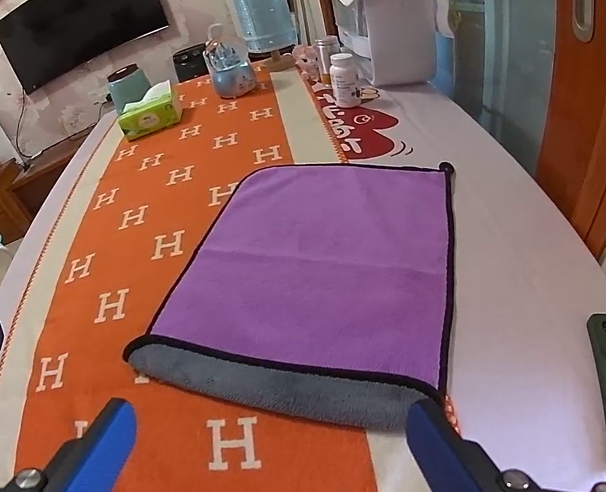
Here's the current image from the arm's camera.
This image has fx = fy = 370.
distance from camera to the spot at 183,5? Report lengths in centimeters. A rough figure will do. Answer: Approximately 181 cm.
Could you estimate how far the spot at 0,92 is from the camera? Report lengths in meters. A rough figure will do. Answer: Approximately 1.79 m.
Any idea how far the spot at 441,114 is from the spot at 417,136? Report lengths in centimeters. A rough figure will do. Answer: Approximately 11 cm.
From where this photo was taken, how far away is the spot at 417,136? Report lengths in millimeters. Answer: Approximately 559 mm.
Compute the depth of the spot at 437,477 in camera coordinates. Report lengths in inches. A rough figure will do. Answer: Approximately 3 in.
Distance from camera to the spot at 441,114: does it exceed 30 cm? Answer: Yes.
